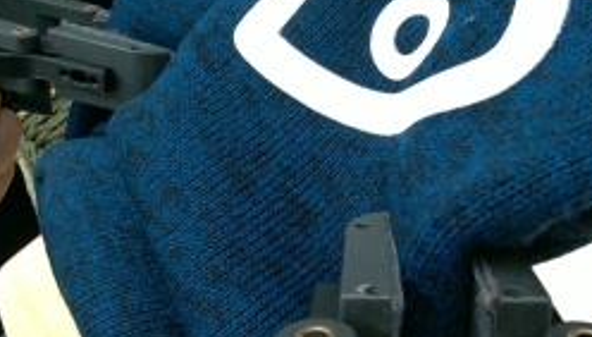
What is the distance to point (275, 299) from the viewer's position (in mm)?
108

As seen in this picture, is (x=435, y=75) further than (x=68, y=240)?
No

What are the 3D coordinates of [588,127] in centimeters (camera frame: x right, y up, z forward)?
(4.3, 0.6, 7.2)

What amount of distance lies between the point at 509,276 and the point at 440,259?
0.01 meters

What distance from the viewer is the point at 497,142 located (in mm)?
80

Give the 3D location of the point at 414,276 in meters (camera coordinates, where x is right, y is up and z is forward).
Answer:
(0.019, -0.017, 0.081)

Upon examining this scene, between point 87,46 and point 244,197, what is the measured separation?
93 millimetres

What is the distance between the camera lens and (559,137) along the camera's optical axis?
0.242 feet

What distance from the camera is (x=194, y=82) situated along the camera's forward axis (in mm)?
142

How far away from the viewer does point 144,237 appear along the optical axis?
0.13 meters

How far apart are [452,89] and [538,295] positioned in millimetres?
41

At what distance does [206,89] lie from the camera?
13.3cm

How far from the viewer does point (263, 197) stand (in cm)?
11.7

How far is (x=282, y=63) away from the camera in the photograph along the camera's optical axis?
0.12m

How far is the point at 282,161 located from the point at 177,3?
92 millimetres

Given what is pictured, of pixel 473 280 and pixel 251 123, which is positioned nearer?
pixel 473 280

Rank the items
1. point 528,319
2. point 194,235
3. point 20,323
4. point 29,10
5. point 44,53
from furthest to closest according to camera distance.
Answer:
point 20,323 > point 29,10 > point 44,53 > point 194,235 > point 528,319

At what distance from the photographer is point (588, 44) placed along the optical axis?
0.08 meters

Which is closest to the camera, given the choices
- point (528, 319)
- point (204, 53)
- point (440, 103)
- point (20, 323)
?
point (528, 319)

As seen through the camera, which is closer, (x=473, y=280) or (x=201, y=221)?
(x=473, y=280)

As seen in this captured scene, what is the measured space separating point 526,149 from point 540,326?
0.087ft

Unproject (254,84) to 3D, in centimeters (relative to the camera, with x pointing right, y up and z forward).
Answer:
(-0.9, 1.9, 12.7)
